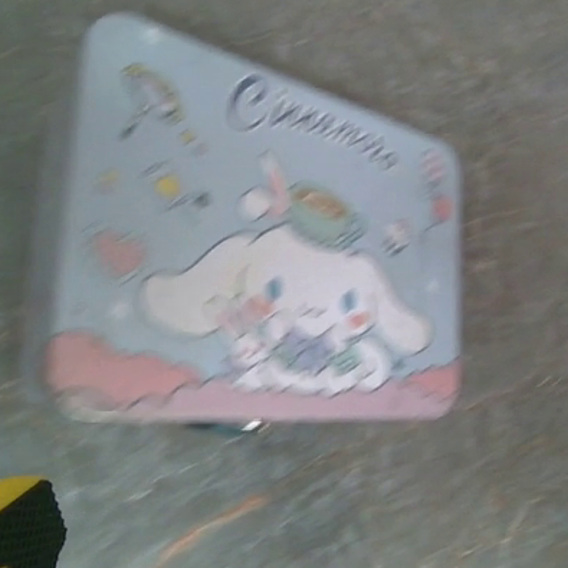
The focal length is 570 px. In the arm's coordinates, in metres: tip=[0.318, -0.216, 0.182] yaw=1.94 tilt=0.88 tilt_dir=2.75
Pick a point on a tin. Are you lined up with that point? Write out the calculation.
Tin: at (268, 225)
Spot straight below the gripper: (68, 431)
Offset right in the image ~ 0.045 m
Offset up in the image ~ 0.076 m
Image right, in the arm's axes = (cos(yaw), sin(yaw)) = (cos(1.94), sin(1.94)) = (-0.361, 0.933)
Image up, in the arm's axes = (-sin(yaw), cos(yaw)) = (-0.933, -0.361)
Move = offset right * image right + offset up * image up = 0.045 * (-0.361, 0.933) + 0.076 * (-0.933, -0.361) = (-0.087, 0.015) m
Target = tip + move = (0.318, -0.216) + (-0.087, 0.015) = (0.231, -0.201) m
Length of the move = sqrt((-0.087)**2 + 0.015**2) = 0.088 m
Lined up (within 0.02 m)? 0.088 >= 0.02, so no
